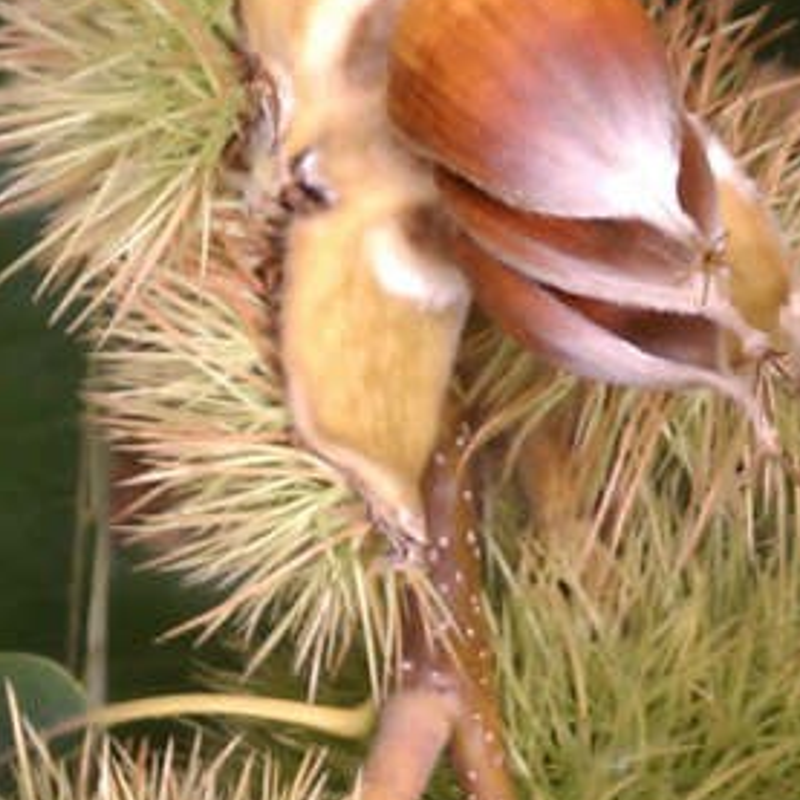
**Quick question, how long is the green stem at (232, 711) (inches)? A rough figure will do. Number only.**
1

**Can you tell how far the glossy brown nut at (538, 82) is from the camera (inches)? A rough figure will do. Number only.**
10

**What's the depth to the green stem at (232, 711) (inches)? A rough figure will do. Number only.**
10

